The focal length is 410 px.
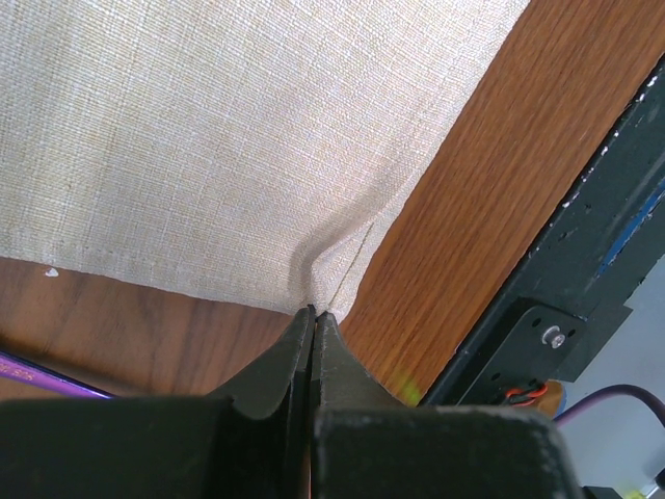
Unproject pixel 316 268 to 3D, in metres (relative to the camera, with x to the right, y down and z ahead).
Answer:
(-0.009, 0.006, 0.160)

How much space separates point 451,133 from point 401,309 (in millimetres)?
83

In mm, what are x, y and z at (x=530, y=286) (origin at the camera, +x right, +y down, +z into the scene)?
(105, 18, 221)

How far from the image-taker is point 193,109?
0.12 m

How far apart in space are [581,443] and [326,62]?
16.12 inches

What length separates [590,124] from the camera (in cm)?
18.3

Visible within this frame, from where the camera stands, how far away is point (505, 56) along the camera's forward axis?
149 millimetres

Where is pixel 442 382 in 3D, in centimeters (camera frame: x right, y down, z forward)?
(6.0, 7.5, 23.5)

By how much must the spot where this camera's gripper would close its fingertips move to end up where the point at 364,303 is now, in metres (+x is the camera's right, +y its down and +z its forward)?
(0.019, -0.002, 0.034)

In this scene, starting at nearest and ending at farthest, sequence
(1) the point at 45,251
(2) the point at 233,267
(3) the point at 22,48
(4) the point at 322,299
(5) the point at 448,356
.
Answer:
1. (3) the point at 22,48
2. (1) the point at 45,251
3. (2) the point at 233,267
4. (4) the point at 322,299
5. (5) the point at 448,356

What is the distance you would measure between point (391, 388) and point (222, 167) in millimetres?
152

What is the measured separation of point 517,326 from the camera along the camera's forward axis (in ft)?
0.76

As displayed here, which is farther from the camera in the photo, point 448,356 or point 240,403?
point 448,356

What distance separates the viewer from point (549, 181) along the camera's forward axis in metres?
0.19

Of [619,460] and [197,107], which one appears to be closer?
[197,107]

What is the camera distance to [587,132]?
7.30 inches

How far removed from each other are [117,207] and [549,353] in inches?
10.17

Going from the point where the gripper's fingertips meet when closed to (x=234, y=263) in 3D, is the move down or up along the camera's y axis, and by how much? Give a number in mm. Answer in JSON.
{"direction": "up", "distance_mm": 21}

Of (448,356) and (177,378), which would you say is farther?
(448,356)

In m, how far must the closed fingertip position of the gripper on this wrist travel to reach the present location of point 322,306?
0.02

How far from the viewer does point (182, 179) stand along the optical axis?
12.6cm

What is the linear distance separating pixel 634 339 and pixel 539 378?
3.61 inches

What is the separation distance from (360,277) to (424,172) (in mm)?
51

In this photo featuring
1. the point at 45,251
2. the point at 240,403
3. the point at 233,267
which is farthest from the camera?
the point at 233,267

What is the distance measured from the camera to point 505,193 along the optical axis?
0.18 m

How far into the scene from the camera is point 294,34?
118 millimetres

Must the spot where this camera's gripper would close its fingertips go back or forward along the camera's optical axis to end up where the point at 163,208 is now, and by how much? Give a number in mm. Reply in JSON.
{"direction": "back", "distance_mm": 20}
